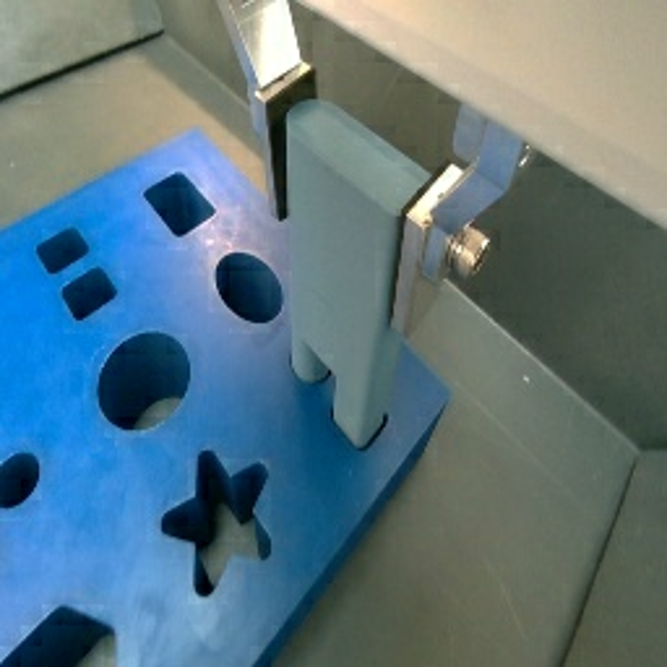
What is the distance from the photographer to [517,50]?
69 mm

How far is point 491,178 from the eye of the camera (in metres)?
0.09

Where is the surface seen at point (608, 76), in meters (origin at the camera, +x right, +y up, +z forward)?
(0.044, 0.030, 0.062)

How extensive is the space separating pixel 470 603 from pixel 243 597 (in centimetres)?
12.2

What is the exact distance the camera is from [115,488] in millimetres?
173

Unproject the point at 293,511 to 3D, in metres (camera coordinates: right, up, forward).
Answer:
(-0.014, -0.058, 0.176)

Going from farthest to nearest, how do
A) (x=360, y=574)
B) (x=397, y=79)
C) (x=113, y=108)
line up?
1. (x=113, y=108)
2. (x=397, y=79)
3. (x=360, y=574)

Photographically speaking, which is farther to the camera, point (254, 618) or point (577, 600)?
point (577, 600)

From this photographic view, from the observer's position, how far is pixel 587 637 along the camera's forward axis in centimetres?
20.3

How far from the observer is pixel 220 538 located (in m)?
0.21

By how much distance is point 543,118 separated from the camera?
70 millimetres

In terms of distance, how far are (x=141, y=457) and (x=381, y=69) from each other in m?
0.25

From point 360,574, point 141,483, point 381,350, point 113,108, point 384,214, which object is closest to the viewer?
point 384,214

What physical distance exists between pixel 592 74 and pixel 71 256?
0.886ft

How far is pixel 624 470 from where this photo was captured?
0.25m

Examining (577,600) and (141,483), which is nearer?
(141,483)

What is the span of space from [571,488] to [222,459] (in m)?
0.21

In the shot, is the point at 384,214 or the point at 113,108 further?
the point at 113,108

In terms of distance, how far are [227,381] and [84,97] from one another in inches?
12.29

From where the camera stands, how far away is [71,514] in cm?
16.6

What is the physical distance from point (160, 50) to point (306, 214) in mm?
394

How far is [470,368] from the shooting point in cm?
27.9

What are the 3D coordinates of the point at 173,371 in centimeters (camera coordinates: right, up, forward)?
(-8.6, -1.6, 22.9)
